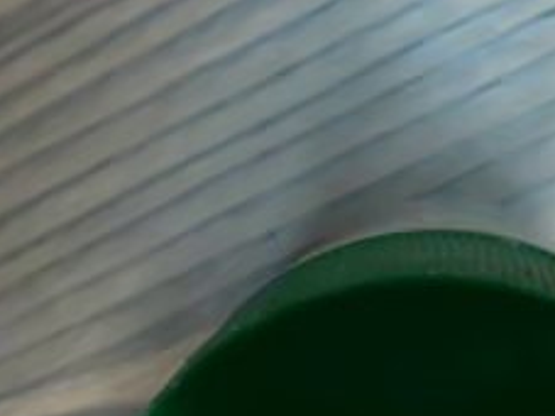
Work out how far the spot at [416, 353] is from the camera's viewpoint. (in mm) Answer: about 70 mm
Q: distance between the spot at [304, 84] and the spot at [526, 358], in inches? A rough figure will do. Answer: about 4 in
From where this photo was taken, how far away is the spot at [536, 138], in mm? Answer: about 154 mm
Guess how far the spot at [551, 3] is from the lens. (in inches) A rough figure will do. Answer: about 6 in
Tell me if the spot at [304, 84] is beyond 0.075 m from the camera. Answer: yes
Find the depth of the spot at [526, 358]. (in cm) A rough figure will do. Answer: about 7 cm
